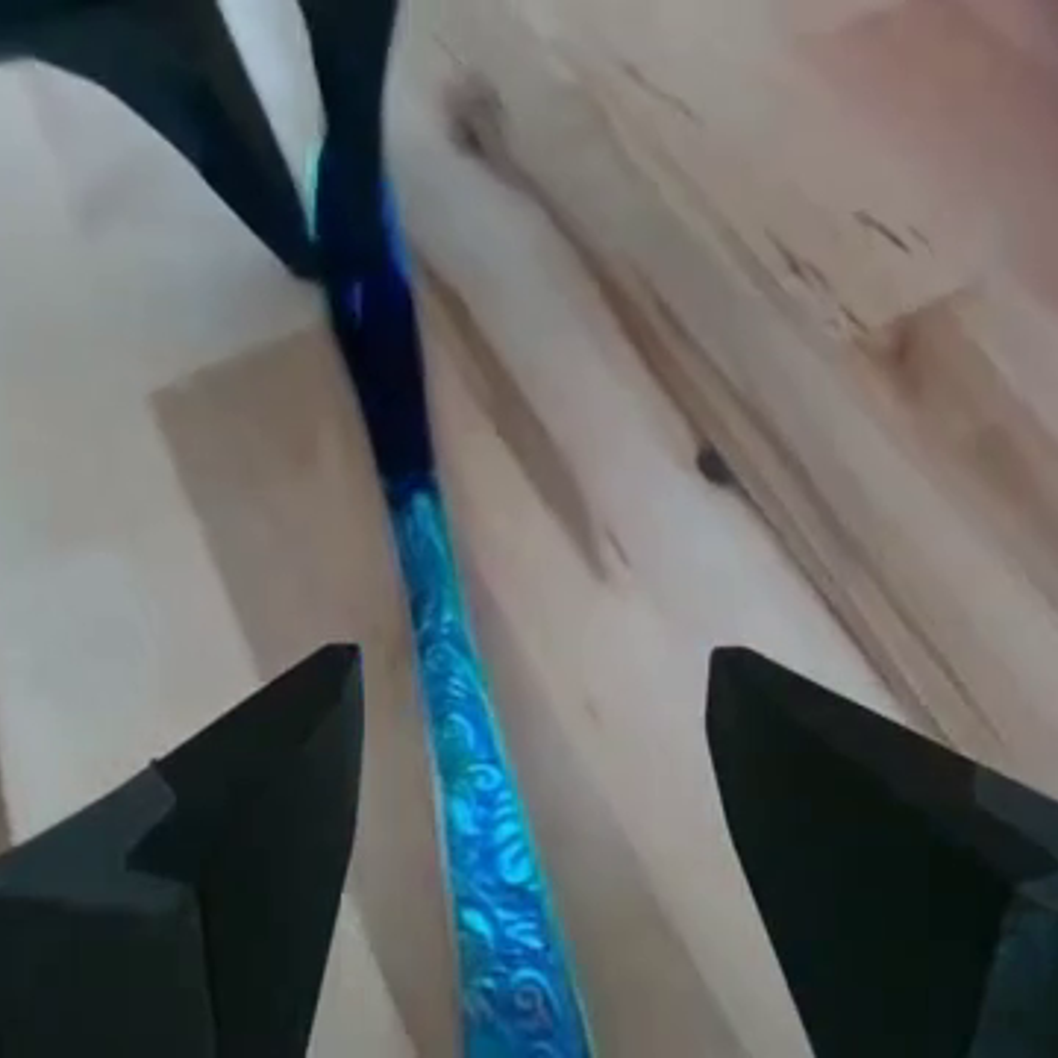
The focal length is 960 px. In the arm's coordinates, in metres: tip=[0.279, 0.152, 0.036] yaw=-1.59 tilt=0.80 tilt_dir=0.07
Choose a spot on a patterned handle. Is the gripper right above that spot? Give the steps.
Patterned handle: pixel (512, 959)
Where the gripper would land: (546, 777)
Gap right in the picture ≈ -0.005 m
Gap up in the picture ≈ -0.028 m
Picture right, in the arm's axes = (cos(yaw), sin(yaw)) = (cos(-1.59), sin(-1.59)) = (-0.019, -1.000)
Picture up, in the arm's axes = (-sin(yaw), cos(yaw)) = (1.000, -0.019)
Move = gap right · picture right + gap up · picture up = -0.005 · (-0.019, -1.000) + (-0.028) · (1.000, -0.019) = (-0.028, 0.006) m
Goal = tip + move = (0.279, 0.152) + (-0.028, 0.006) = (0.251, 0.158) m
Length of the move = √((-0.028)² + 0.006²) = 0.029 m
Lined up (within 0.02 m)? 0.029 ≥ 0.02, so no
